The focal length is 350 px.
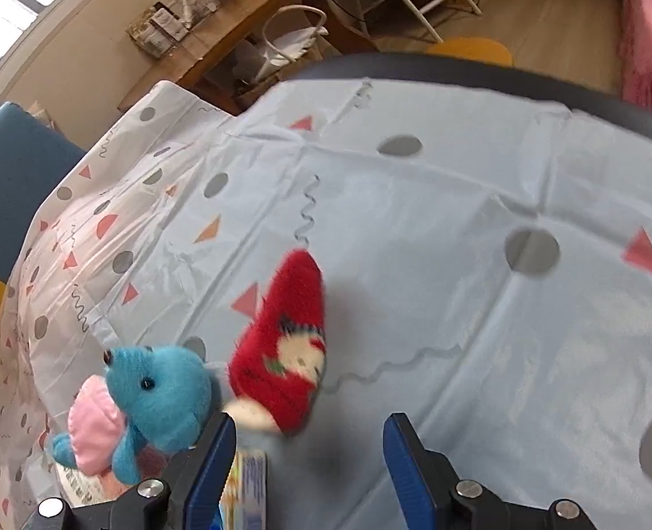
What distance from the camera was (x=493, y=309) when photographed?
0.522 ft

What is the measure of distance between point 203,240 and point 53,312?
227 mm

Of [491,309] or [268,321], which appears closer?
[491,309]

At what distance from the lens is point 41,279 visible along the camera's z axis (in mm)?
373

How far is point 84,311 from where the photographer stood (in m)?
0.328

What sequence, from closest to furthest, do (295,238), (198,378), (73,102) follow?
(198,378)
(295,238)
(73,102)

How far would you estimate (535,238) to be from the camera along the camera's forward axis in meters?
0.164

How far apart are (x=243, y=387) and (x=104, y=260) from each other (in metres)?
0.310

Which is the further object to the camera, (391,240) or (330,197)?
(330,197)

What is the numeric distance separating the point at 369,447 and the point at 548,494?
0.092 m

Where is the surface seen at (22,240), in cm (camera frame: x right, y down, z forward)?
(-72.8, -9.9, 62.1)

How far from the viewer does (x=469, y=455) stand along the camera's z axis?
0.432 ft

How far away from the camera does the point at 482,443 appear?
5.18 inches

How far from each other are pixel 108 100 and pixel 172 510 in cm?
123.4

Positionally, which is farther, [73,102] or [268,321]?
[73,102]

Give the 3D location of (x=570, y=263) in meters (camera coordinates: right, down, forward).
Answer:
(0.124, -0.007, 0.148)

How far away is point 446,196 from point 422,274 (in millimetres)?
54

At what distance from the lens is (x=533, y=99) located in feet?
0.678

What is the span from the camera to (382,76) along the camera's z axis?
0.974ft

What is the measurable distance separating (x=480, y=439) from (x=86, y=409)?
0.232m

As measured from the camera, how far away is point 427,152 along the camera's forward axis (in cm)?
22.7

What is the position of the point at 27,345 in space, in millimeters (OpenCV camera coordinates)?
(-465, 103, 393)

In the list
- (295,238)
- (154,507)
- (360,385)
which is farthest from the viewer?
(295,238)
